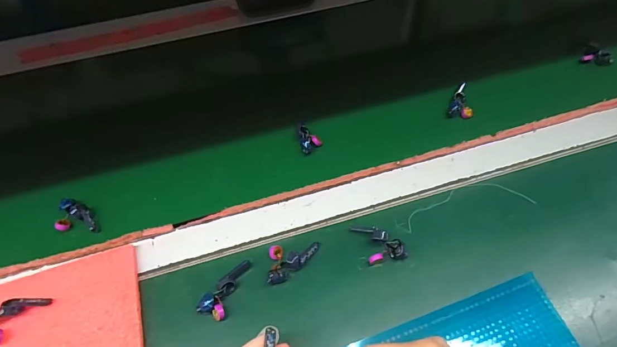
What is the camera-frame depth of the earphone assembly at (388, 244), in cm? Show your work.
Edge pixels: (349, 228), (406, 256)
Real size across the view: about 5.7 cm
Size in the image = sqrt((406 - 349)^2 + (256 - 228)^2) = 64 px
Focal length: about 360 px
Depth = focal length * real size / size in the image = 360 * 5.7 / 64 = 32.1 cm
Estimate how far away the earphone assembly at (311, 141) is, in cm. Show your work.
Edge pixels: (300, 125), (316, 148)
Real size across the view: about 3.0 cm
Size in the image = sqrt((316 - 300)^2 + (148 - 125)^2) = 28 px
Depth = focal length * real size / size in the image = 360 * 3.0 / 28 = 38.6 cm
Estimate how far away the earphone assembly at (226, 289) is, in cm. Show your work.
Edge pixels: (245, 260), (215, 320)
Real size across the view: about 5.8 cm
Size in the image = sqrt((245 - 215)^2 + (320 - 260)^2) = 67 px
Depth = focal length * real size / size in the image = 360 * 5.8 / 67 = 31.2 cm
